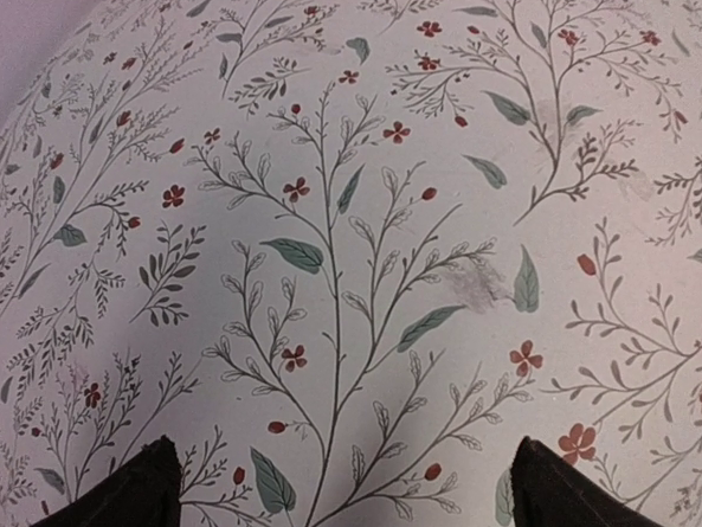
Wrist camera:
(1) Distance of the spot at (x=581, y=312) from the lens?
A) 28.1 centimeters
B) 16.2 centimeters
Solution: B
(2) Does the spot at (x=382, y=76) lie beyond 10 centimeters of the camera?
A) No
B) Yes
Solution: B
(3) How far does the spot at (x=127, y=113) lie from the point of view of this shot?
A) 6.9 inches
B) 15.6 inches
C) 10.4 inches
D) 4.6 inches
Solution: C
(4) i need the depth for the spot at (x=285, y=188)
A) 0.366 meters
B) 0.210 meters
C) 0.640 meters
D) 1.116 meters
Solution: B
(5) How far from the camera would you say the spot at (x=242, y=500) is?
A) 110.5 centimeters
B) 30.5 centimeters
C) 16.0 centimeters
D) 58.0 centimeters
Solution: C
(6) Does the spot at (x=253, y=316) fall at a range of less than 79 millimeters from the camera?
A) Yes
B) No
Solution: B
